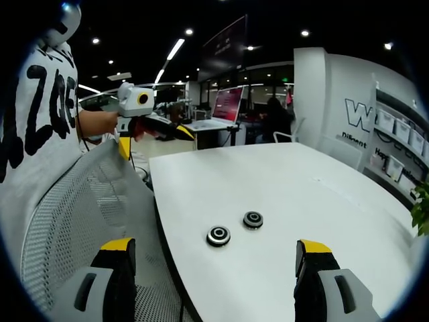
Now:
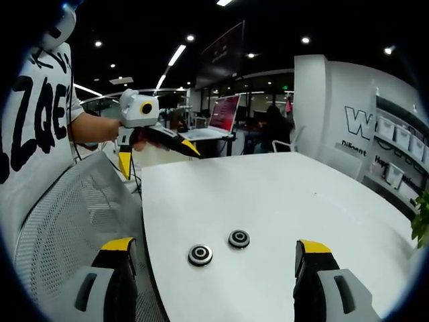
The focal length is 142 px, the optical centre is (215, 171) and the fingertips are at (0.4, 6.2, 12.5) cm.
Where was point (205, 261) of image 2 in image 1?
[224, 241]
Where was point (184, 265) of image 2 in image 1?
[203, 246]
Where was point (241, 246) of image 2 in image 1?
[256, 226]
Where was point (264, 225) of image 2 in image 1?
[274, 207]
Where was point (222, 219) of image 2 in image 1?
[233, 202]
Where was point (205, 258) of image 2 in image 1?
[224, 238]
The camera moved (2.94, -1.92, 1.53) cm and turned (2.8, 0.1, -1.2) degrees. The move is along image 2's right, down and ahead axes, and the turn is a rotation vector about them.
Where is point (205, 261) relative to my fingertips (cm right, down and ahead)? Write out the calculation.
Match in image 1: (224, 241)
Lens distortion: too large to triangulate
Depth: about 20.5 cm
Right of the camera: about -1.7 cm
Down from the camera: about 15.1 cm
Offset = (right, down, depth) - fingertips = (-1.7, 15.1, 20.5) - (0.4, 6.2, 12.5) = (-2.1, 8.9, 8.0) cm
Between the fingers? no
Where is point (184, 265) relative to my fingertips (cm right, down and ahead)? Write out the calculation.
Match in image 1: (203, 246)
Lens distortion: too large to triangulate
Depth: about 20.8 cm
Right of the camera: about -5.5 cm
Down from the camera: about 16.6 cm
Offset = (right, down, depth) - fingertips = (-5.5, 16.6, 20.8) - (0.4, 6.2, 12.5) = (-5.9, 10.4, 8.3) cm
Between the fingers? no
